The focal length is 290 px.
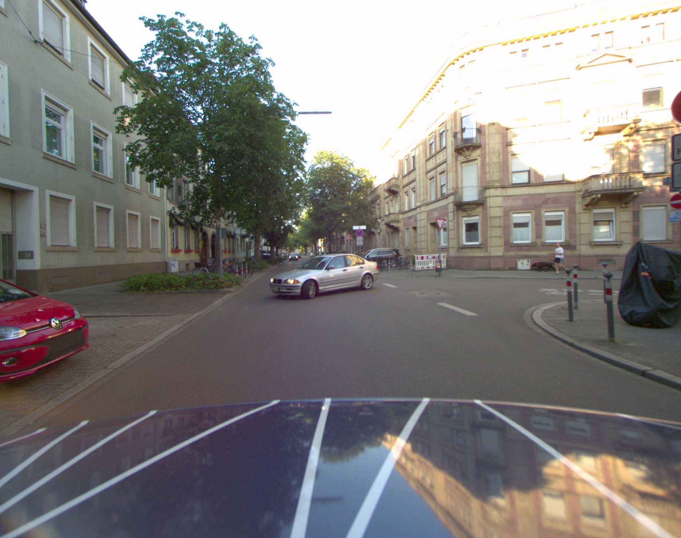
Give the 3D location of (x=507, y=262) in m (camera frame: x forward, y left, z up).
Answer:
(18.01, -10.03, 0.42)

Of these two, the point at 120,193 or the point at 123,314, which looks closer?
the point at 123,314

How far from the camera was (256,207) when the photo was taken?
24.5 meters

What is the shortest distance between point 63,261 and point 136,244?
218 inches

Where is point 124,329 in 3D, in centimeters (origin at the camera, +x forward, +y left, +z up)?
(653, 495, -139)

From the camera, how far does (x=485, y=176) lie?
18.1 meters

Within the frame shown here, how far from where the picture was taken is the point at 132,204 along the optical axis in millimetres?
15646

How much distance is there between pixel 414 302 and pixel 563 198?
562 inches

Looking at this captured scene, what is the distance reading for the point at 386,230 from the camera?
34762 mm

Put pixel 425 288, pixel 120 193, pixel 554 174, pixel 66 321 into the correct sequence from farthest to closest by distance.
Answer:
pixel 554 174 → pixel 120 193 → pixel 425 288 → pixel 66 321

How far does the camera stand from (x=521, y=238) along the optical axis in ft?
59.4

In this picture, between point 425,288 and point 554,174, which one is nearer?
point 425,288

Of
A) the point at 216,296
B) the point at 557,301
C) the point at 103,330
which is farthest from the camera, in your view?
the point at 216,296

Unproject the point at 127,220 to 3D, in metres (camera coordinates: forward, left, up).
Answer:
(15.28, 11.67, 2.63)

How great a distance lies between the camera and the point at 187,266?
2419cm

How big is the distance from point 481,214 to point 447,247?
133 inches

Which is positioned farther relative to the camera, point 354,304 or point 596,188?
point 596,188

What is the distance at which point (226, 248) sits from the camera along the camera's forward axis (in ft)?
121

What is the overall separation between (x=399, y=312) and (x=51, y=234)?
13.2m

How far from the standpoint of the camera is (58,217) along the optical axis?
10913 millimetres

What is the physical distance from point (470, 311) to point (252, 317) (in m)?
5.66

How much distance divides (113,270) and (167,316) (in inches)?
361

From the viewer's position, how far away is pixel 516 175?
58.9 feet
